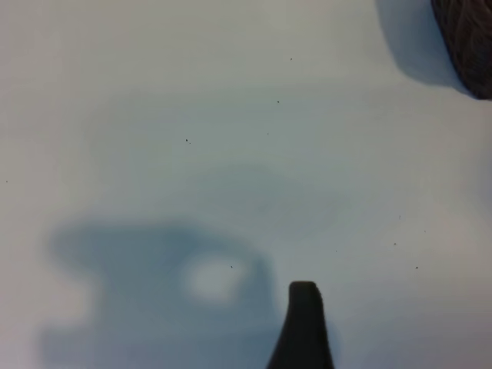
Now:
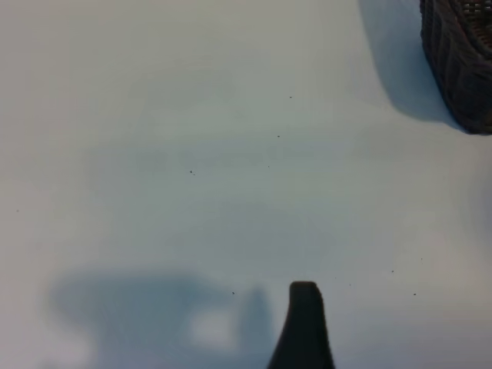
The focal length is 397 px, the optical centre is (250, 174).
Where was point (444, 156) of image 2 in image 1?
[450, 122]
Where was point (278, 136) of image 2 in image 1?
[279, 101]
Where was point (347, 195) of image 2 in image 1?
[348, 163]
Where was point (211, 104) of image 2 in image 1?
[209, 66]
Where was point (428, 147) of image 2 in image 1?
[434, 112]
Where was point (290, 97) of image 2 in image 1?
[292, 58]
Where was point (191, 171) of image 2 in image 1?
[188, 138]
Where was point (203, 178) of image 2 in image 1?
[201, 145]
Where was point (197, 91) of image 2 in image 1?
[193, 52]
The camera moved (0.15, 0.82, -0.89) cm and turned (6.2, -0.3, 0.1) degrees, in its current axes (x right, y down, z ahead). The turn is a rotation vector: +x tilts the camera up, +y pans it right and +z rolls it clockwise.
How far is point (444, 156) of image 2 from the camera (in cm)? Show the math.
Match in image 1: (450, 122)
Lens distortion: small
Without the rotation = (450, 122) rotated by (-6.2, 0.3, -0.1) degrees = (451, 165)
Shift in y = 165 − 156 = 9 px, too small to triangulate
Depth by eye ≈ 35.2 cm
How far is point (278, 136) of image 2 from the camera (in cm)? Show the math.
Match in image 1: (279, 101)
Lens distortion: small
Without the rotation = (279, 101) rotated by (-6.2, 0.3, -0.1) degrees = (281, 145)
Shift in y = 145 − 136 = 9 px, too small to triangulate
Depth by eye ≈ 36.3 cm
